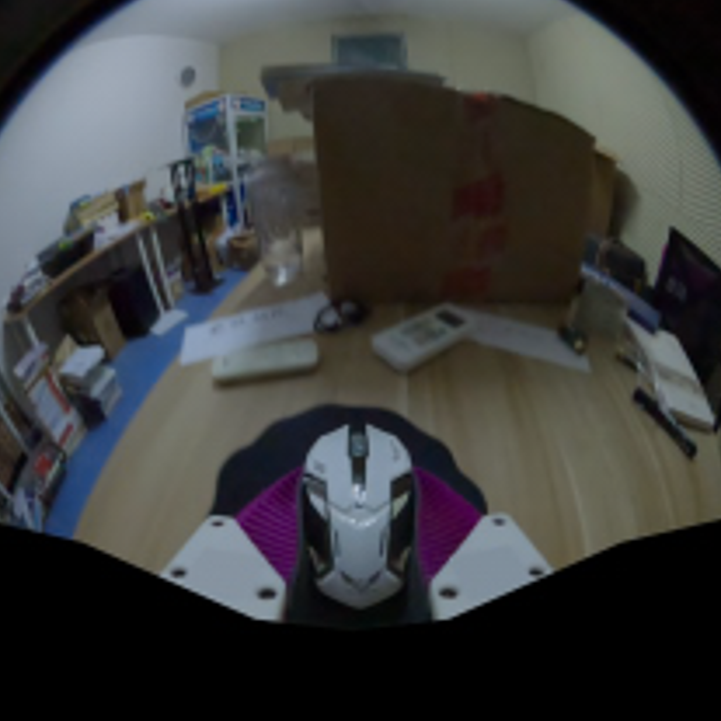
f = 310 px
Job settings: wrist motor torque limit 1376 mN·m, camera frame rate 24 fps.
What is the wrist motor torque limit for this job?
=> The wrist motor torque limit is 1376 mN·m.
How much distance separates the camera from the white-and-grey mouse located at (357,506)?
=> ~10.8 cm
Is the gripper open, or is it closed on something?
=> closed on a computer mouse
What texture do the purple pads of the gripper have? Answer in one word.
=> ridged
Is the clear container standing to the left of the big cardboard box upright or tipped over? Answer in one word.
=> upright
